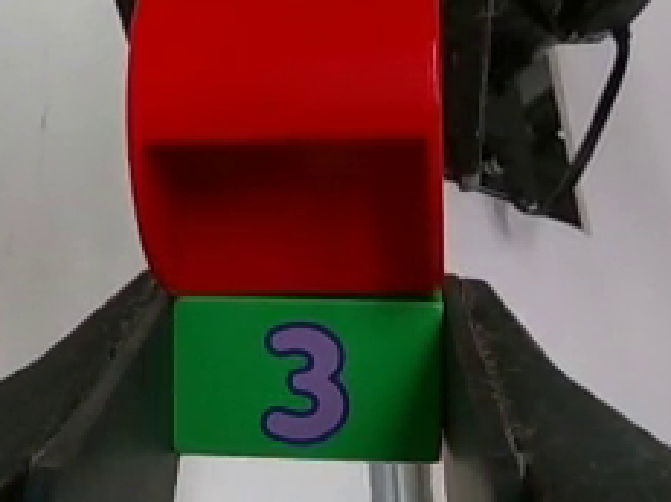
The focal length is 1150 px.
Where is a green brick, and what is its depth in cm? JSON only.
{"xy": [254, 393], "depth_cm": 13.2}
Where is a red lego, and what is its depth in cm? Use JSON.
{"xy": [289, 155], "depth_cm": 12.0}
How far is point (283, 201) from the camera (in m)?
0.12
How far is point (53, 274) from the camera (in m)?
0.44
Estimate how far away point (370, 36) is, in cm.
11.5
